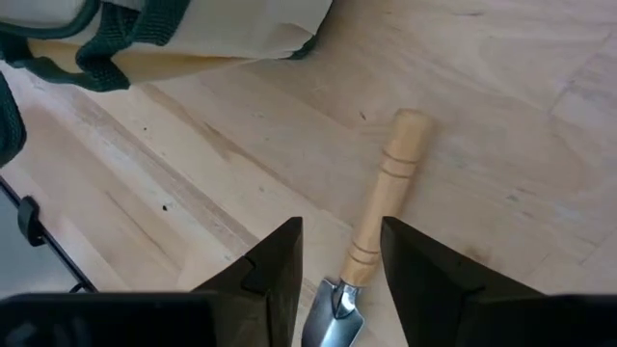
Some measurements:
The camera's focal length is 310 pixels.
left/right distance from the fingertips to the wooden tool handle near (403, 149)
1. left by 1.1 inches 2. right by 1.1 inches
2
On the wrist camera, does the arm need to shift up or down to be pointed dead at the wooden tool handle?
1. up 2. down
1
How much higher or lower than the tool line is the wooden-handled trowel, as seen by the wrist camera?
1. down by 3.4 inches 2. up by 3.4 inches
1
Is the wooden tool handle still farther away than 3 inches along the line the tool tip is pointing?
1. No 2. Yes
1
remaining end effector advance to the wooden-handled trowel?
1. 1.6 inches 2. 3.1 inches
1
